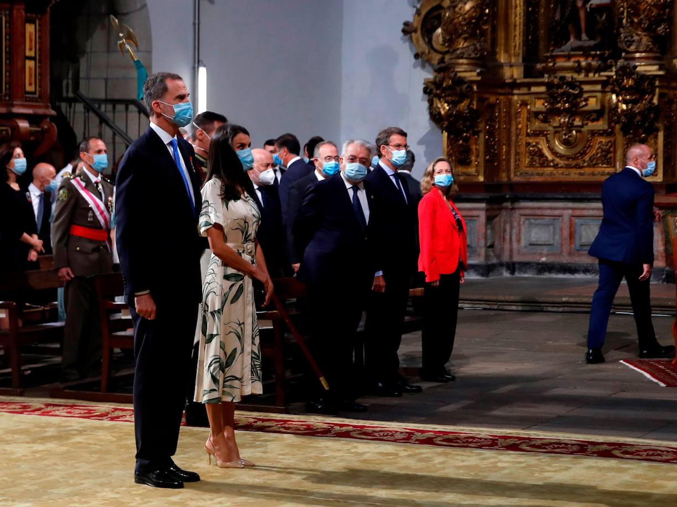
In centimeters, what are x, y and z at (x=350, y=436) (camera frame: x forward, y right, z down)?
(1238, 6, 92)

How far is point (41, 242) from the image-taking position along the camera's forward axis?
20.1m

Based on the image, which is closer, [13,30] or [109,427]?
[109,427]

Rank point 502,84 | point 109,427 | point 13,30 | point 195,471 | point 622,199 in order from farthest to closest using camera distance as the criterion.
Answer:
1. point 502,84
2. point 13,30
3. point 622,199
4. point 109,427
5. point 195,471

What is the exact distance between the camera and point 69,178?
1635cm

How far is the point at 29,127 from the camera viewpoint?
2552 cm

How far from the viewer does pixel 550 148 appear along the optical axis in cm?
3084

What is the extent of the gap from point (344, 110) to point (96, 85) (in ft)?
19.9

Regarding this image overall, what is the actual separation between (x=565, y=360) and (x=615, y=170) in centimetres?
1221

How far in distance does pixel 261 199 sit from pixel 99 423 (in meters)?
5.32

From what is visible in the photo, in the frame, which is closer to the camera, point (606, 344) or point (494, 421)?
point (494, 421)

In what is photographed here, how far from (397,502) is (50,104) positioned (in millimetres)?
20220

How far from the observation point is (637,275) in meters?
18.1

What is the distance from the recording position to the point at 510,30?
102 ft

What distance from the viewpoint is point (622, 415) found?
13.7 metres

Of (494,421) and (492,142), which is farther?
(492,142)

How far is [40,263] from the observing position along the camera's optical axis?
18646mm

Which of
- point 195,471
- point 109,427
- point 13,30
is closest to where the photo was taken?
point 195,471

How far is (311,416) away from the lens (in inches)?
532

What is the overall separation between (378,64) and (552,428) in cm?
2197

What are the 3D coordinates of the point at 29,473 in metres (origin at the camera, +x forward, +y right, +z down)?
(10.68, -1.33, 0.95)

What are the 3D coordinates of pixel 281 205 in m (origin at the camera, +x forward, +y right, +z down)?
(20.67, -0.47, -0.40)

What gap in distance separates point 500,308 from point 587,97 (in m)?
5.68
